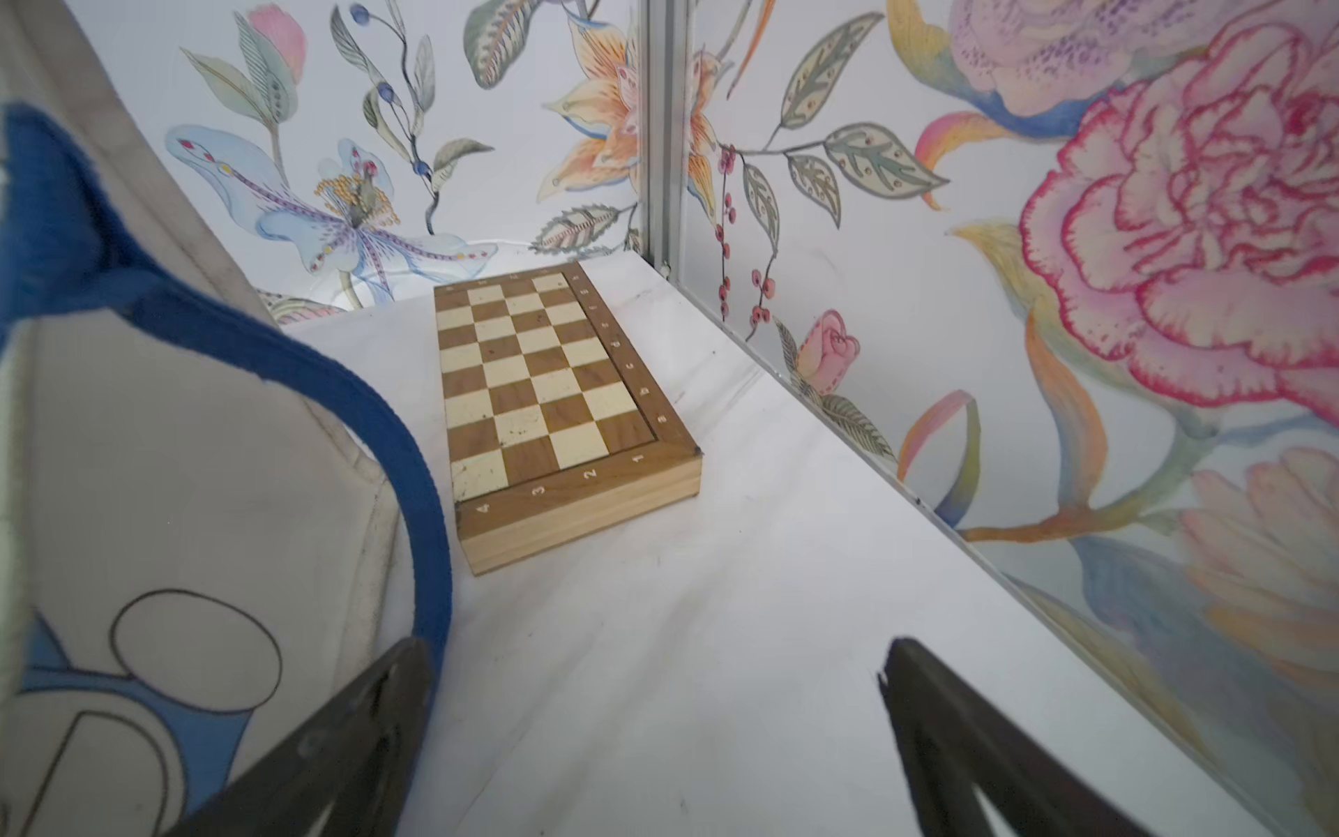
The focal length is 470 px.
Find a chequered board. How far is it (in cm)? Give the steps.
Position in the image: (541, 408)
Edges: (444, 397), (604, 347)
Apparent size = sqrt((604 - 444)^2 + (397 - 347)^2) = 168 px
Real size: about 10.0 cm
Distance from the camera = focal length * real size / apparent size = 470 * 10.0 / 168 = 28.0 cm
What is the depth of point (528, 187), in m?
0.47
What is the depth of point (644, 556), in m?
0.23
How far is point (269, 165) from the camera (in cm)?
37.6
